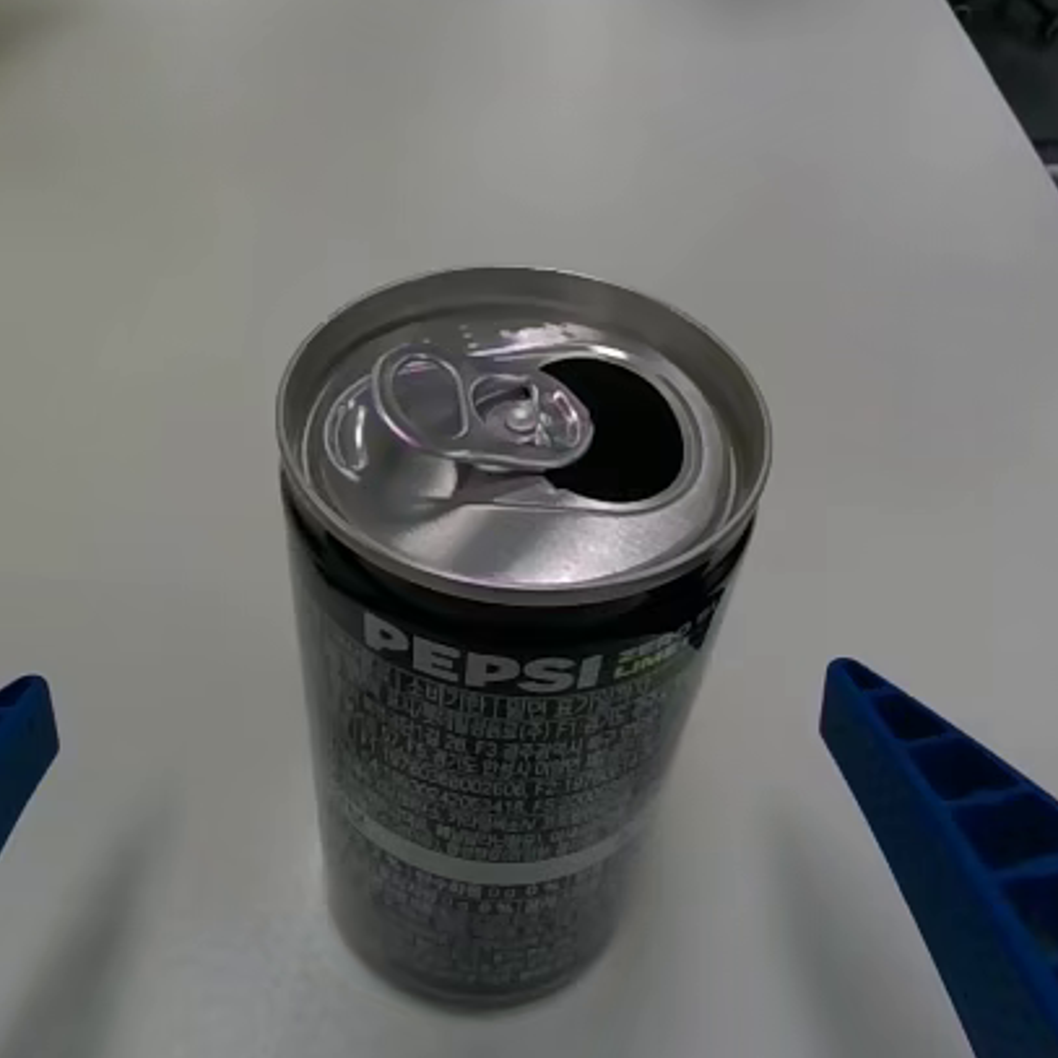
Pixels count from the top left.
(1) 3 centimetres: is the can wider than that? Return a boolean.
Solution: True
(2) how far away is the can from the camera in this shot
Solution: 9.4 centimetres
